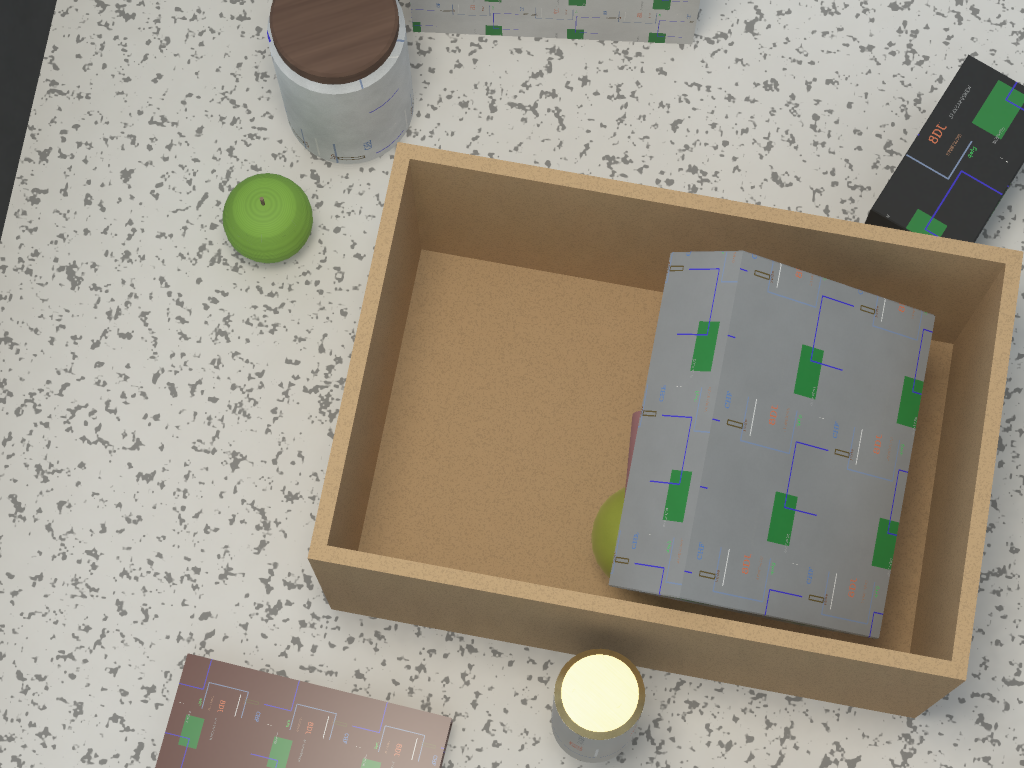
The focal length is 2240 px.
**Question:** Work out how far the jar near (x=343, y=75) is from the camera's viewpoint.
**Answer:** Maybe 1.39 meters.

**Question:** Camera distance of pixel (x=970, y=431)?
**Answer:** Close to 1.35 meters.

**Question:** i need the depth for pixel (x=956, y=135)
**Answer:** Looks like 1.46 meters.

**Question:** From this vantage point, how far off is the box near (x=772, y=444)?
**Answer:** I'd say 1.29 meters.

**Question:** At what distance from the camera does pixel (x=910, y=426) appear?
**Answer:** That's 1.35 meters.

